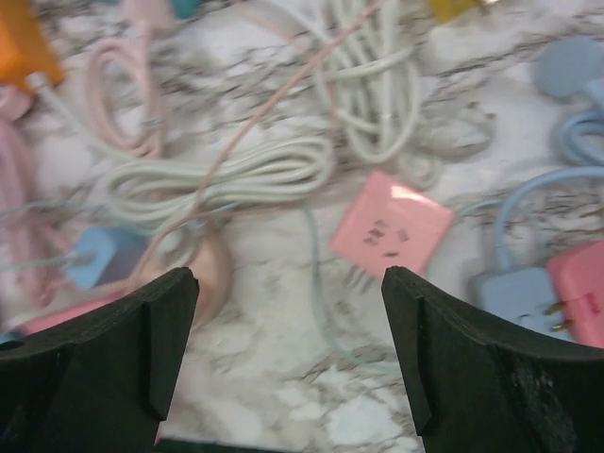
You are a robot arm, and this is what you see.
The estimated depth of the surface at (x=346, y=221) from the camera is 0.236 m.
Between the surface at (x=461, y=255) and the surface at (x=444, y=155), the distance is 0.077 m.
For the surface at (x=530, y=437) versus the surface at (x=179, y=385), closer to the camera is the surface at (x=530, y=437).
